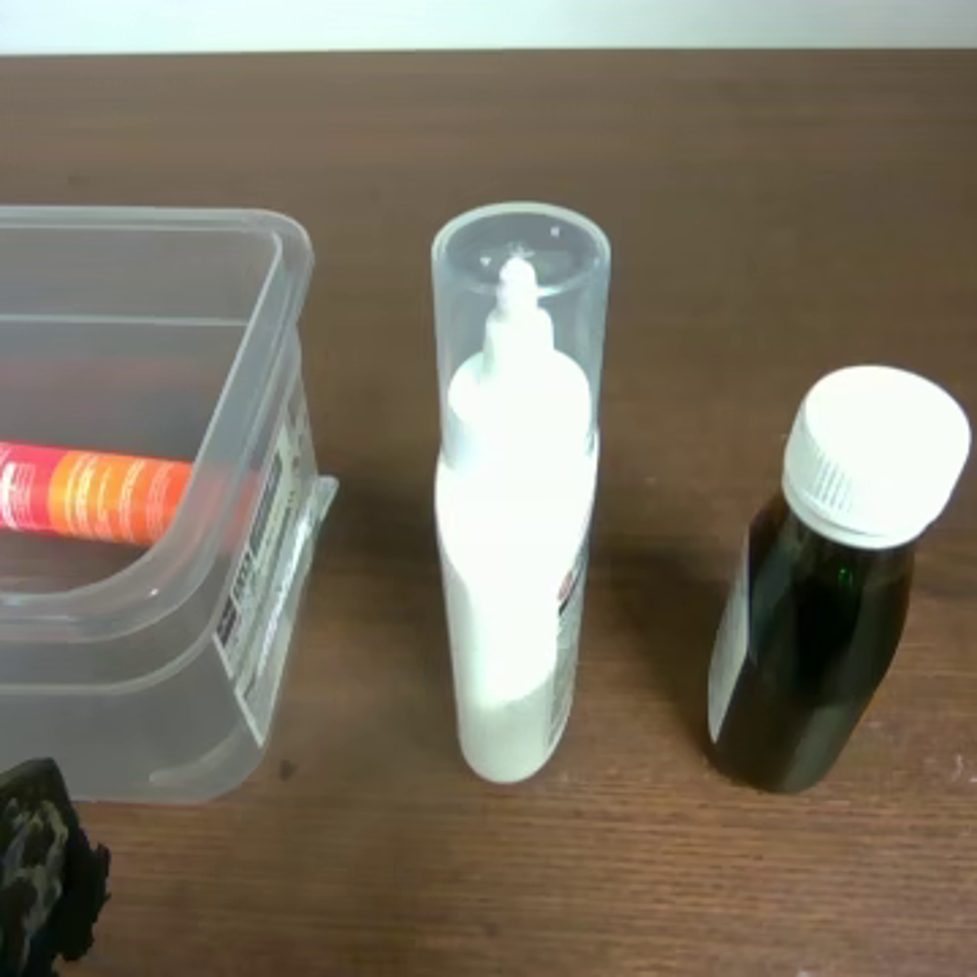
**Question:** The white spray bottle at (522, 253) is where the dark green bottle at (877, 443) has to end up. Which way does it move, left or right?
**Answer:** left

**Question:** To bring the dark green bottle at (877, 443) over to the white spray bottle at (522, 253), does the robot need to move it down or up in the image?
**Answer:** up

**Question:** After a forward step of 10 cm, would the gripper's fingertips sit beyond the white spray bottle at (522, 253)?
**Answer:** yes

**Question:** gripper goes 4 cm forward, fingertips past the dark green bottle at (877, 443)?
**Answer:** no

